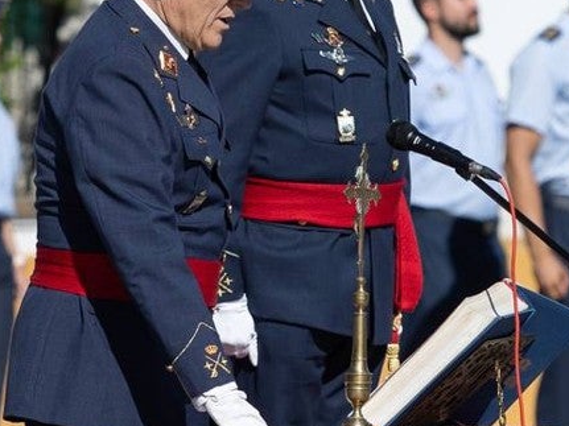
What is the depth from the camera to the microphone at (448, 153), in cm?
1182.8
